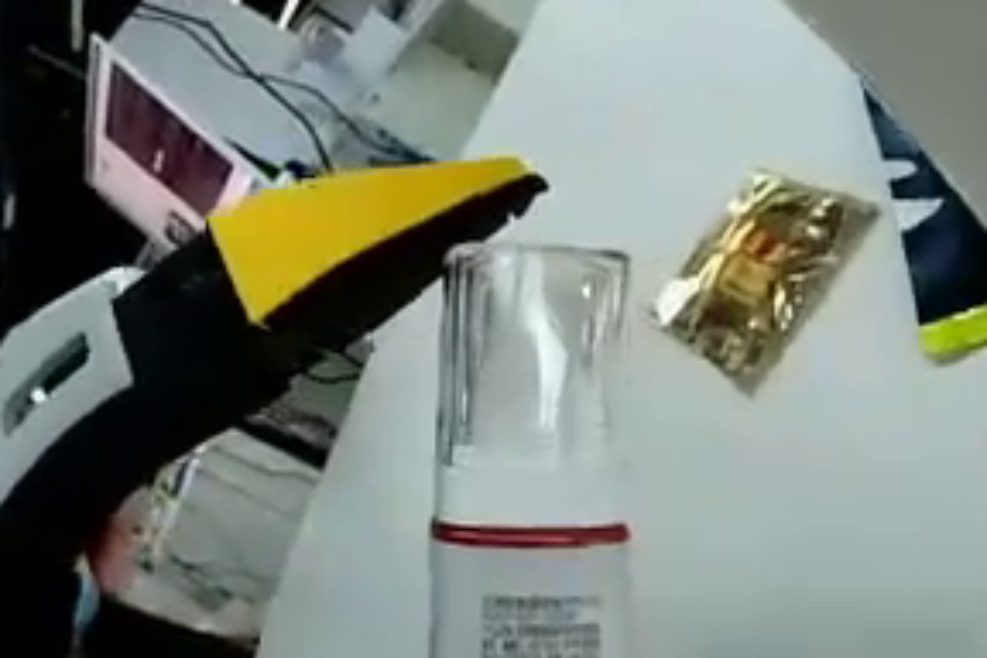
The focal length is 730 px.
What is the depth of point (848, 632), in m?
0.131
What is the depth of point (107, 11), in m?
3.480
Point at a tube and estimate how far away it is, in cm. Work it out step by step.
Position in the image: (529, 508)
Endpoints: (433, 606), (625, 606)
Size in the image = 625 - 433 = 192 px
Real size ≈ 2.7 cm
Distance = focal length * real size / size in the image = 730 * 2.7 / 192 = 10.3 cm
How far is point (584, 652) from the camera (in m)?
0.098
